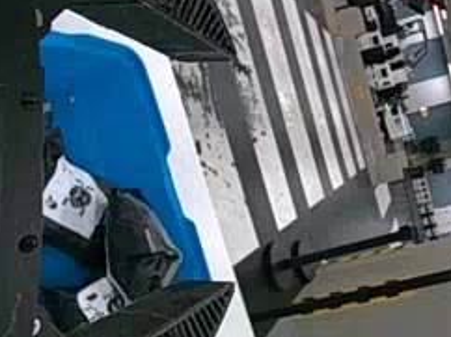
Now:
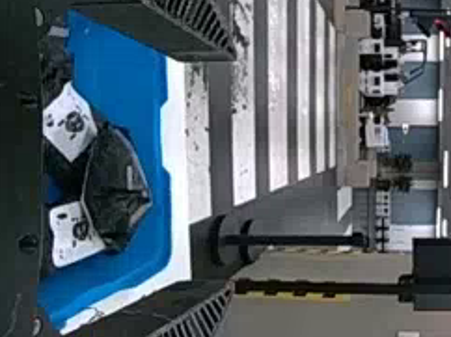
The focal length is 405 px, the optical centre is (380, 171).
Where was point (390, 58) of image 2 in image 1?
[391, 47]
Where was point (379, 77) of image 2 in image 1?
[385, 68]
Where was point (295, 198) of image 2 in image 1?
[335, 208]
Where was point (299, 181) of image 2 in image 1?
[334, 191]
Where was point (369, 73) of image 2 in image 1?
[375, 67]
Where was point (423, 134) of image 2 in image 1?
[444, 112]
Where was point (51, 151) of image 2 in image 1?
[65, 233]
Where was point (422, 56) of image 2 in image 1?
[422, 36]
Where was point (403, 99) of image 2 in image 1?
[414, 83]
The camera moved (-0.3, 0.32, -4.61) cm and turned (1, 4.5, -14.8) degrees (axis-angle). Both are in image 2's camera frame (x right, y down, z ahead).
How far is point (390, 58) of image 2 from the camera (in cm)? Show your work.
Match in image 1: (391, 47)
Lens distortion: small
Without the rotation = (391, 47) rotated by (-1, -4.5, 14.8) degrees = (390, 58)
Disparity in x = 390 - 390 = 0 px, too small to triangulate
Estimated depth ~ 999.4 cm
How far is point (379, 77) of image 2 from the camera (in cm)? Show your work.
Match in image 1: (385, 68)
Lens distortion: small
Without the rotation = (385, 68) rotated by (-1, -4.5, 14.8) degrees = (379, 76)
Disparity in y = 76 - 77 = -1 px, too small to triangulate
Estimated depth ~ 970.0 cm
